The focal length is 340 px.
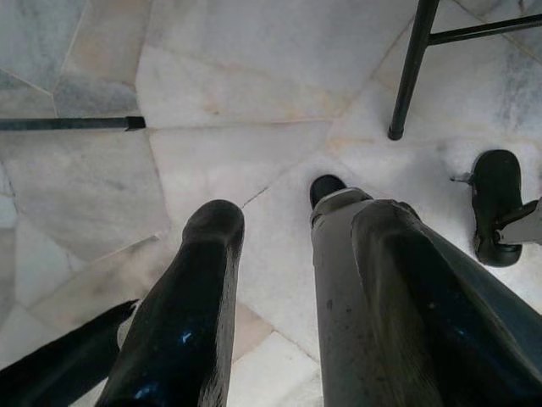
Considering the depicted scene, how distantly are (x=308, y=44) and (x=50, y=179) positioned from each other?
53.9 cm

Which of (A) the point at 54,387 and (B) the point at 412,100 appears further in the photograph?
(B) the point at 412,100

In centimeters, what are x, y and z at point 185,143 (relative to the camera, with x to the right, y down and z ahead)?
(-15.2, -11.4, 60.7)

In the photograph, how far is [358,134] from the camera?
57.0 centimetres

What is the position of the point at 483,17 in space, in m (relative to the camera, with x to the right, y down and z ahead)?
(0.334, -0.300, 0.530)

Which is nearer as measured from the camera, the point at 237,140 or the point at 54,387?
the point at 54,387

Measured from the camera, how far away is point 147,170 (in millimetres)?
622

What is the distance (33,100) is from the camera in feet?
2.08

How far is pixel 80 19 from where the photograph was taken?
0.60m

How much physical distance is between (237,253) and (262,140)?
0.52 m

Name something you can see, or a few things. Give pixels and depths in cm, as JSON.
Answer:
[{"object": "chair leg", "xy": [411, 72], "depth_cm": 42.8}, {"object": "marble floor", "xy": [254, 77], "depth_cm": 57.8}]

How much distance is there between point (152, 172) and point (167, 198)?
0.06 m

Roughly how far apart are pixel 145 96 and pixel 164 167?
0.429ft

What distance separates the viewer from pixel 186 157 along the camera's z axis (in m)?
0.61

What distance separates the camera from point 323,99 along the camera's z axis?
56.9cm

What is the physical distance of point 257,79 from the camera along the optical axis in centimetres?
57.8

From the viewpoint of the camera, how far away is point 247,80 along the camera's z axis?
58.0cm

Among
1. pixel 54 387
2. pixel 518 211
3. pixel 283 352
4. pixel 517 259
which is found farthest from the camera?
pixel 283 352
